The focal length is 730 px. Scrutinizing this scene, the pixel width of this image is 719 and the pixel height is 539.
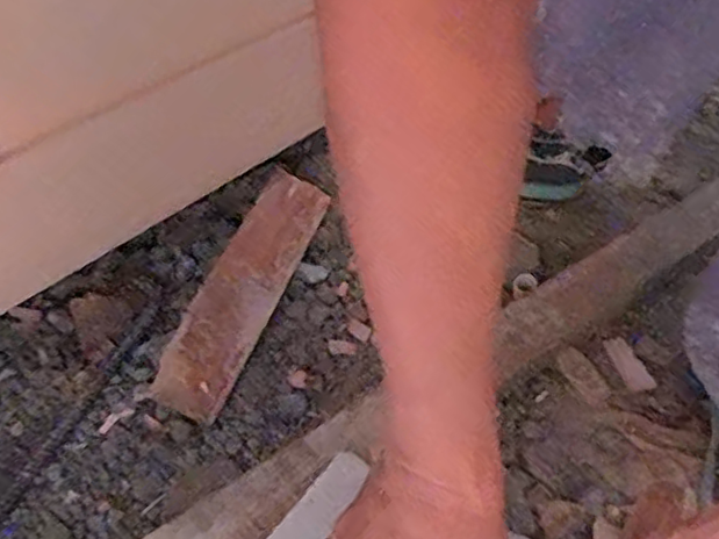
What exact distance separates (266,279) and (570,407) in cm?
31.4

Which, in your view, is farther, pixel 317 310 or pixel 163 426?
pixel 317 310

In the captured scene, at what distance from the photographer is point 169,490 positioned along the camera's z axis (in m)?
0.609

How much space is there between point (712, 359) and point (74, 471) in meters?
0.540

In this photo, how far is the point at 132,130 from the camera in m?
0.605

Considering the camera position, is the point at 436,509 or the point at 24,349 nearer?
the point at 436,509

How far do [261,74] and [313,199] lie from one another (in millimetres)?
154

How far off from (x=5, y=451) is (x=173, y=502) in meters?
0.148

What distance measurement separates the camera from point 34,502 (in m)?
0.590

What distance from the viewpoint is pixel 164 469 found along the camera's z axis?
24.35 inches

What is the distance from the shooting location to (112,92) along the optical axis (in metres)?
0.576

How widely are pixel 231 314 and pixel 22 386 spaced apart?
0.631 feet

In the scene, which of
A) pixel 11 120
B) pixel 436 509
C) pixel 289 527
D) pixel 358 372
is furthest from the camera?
pixel 358 372

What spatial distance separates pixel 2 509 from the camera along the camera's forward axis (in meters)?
0.585

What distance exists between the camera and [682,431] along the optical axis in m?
0.654

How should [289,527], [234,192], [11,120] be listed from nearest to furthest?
[289,527] → [11,120] → [234,192]

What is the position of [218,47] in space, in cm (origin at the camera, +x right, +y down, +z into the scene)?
(-12.1, -19.2, 63.0)

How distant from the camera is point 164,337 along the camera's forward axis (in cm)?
68.6

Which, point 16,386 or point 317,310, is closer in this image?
point 16,386

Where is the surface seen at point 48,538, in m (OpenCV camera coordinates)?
(-0.242, 0.209, 0.573)

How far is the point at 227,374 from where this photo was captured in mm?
659

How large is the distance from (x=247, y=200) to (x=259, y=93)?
0.134m

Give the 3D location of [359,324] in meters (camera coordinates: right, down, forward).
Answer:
(0.000, 0.055, 0.729)
